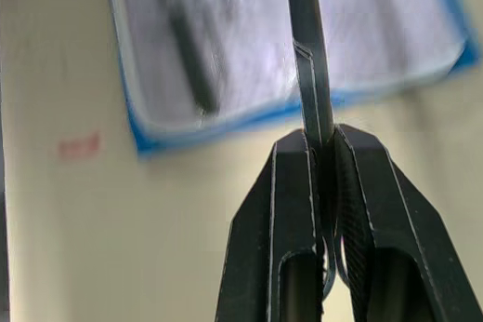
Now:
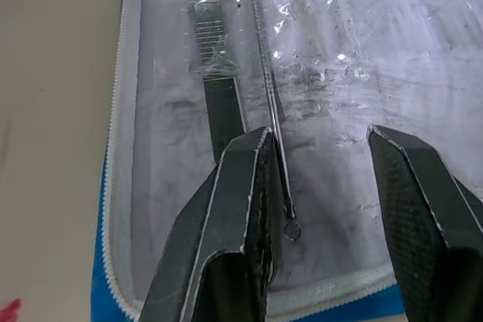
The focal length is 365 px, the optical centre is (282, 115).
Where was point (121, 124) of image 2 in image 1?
[120, 53]
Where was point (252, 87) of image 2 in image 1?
[193, 21]
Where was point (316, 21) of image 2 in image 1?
out of view
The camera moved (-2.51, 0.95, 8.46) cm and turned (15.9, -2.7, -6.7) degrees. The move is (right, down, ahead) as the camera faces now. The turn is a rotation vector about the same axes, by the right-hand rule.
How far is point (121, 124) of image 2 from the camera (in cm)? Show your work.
Same point in image 1: (120, 53)
Lens distortion: small
With the camera's turn undone = (120, 53) rotated by (-15.9, 2.7, 6.7) degrees = (145, 138)
Shift in x = 145 - 121 = 24 px
Pixels from centre = 145 - 282 = -137 px
Depth = (focal length * move right - pixels from centre * move ahead) / shift = (365 * (-2.51) - (-137) * 8.46) / 24 = (-916.15 - (-1159.02)) / 24 = 242.87 / 24 = 10.1 cm
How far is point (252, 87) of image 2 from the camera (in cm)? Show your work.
Same point in image 1: (193, 21)
Lens distortion: small
With the camera's turn undone = (193, 21) rotated by (-15.9, 2.7, 6.7) degrees = (219, 116)
Shift in x = 219 - 252 = -33 px
Pixels from centre = 219 - 282 = -63 px
Depth = (focal length * move right - pixels from centre * move ahead) / shift = (365 * (-2.51) - (-63) * 8.46) / (-33) = (-916.15 - (-532.98)) / (-33) = -383.17 / (-33) = 11.6 cm
